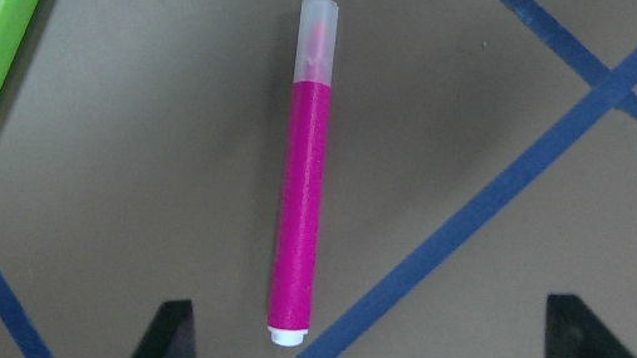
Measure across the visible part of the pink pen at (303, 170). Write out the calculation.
Real size ≈ 1.4 cm
Opposite edges: (286, 169), (322, 173)
Apparent size = √((322 - 286)² + (173 - 169)²) = 36 px
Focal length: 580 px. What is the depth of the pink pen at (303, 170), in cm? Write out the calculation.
Depth = focal length × real size / apparent size = 580 × 1.4 / 36 = 22.6 cm
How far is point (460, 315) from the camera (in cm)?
21.3
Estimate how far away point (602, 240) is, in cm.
21.1
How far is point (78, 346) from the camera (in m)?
0.233
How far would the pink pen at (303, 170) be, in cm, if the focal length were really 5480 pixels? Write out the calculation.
Depth = focal length × real size / apparent size = 5480 × 1.4 / 36 = 213.1 cm
